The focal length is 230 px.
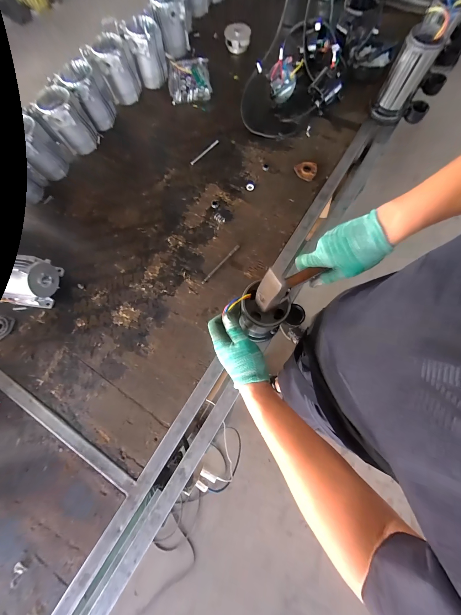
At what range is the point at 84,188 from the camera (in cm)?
73.1

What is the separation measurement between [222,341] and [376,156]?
745 mm

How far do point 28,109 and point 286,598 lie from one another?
2115 mm

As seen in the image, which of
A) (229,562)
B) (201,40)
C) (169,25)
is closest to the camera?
(169,25)

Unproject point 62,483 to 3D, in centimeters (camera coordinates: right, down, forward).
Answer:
(-38.2, 40.1, 51.6)

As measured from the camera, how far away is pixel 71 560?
1.576 feet

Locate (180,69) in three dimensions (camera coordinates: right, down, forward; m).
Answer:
(-0.174, -0.834, 0.795)

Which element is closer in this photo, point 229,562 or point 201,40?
point 201,40

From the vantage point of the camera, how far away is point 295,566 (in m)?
1.078

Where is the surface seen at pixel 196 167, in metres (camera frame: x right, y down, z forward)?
(-0.109, -0.449, 0.726)

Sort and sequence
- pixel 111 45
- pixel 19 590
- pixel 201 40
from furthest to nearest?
pixel 201 40
pixel 111 45
pixel 19 590

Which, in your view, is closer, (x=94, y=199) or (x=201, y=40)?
(x=94, y=199)

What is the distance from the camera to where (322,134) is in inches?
28.65

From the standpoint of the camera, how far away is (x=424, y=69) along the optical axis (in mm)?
585

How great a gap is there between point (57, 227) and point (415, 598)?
3.208 feet

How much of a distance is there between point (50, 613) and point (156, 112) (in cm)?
134.7

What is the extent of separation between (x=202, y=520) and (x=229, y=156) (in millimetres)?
1613

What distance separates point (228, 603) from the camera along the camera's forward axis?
40.35 inches

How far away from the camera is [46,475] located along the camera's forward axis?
524mm

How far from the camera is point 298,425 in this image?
0.337m

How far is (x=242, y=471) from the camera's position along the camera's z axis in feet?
3.823

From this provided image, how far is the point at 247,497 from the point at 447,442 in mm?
1314
